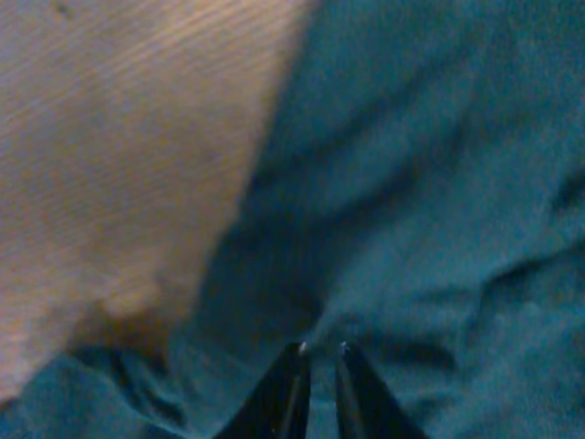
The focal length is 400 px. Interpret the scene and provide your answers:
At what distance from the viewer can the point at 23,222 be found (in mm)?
153

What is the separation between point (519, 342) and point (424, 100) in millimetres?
76

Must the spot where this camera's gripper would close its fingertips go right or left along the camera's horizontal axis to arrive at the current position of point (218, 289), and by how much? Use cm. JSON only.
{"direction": "left", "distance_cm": 3.1}

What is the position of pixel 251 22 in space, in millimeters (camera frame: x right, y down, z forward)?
(-12, -58, 117)

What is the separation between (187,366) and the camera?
0.436 ft

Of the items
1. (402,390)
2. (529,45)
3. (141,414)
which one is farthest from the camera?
(141,414)

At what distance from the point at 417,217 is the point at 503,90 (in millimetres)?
41

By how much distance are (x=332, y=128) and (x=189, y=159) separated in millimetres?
48

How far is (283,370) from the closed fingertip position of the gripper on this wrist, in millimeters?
21

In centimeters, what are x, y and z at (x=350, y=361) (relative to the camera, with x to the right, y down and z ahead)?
(1.2, 2.8, 7.9)

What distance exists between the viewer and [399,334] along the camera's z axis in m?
0.120

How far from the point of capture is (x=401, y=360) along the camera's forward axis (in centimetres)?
12.1

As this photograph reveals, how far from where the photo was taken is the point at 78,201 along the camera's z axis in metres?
0.145

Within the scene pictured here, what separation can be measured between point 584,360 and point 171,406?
0.134m

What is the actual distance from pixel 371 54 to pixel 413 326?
8.1 cm

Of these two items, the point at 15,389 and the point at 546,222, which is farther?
the point at 15,389

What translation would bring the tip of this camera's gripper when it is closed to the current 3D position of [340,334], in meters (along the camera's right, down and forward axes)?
(0.009, 0.002, 0.029)

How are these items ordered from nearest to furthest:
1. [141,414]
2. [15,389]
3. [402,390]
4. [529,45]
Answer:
[529,45]
[402,390]
[141,414]
[15,389]

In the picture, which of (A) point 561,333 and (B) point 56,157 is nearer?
(A) point 561,333

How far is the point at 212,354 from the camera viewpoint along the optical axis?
0.131 metres

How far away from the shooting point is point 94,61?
0.435ft

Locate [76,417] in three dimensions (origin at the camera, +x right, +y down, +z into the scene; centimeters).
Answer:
(-8.5, 7.9, 16.2)

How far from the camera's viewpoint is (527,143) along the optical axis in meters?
0.102

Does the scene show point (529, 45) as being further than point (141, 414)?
No

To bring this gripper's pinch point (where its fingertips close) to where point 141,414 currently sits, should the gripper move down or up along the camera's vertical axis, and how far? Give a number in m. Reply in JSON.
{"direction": "down", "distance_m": 0.034}

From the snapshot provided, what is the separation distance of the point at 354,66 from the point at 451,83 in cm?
2.7

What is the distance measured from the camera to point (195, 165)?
0.131m
